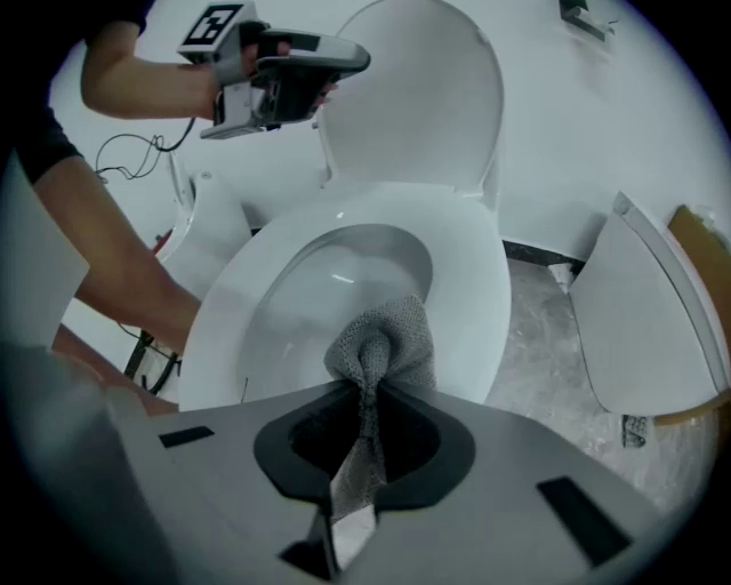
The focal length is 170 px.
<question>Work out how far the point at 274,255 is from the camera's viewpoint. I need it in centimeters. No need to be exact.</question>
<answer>Around 25 cm</answer>
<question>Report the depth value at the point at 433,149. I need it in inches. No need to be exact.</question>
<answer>Around 10 in</answer>
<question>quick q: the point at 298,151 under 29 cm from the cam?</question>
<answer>No</answer>
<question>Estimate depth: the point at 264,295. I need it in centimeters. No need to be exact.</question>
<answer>Around 23 cm</answer>
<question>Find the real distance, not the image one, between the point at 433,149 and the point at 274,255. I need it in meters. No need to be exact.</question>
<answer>Around 0.34 m</answer>
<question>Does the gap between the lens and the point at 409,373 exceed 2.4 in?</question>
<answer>Yes</answer>
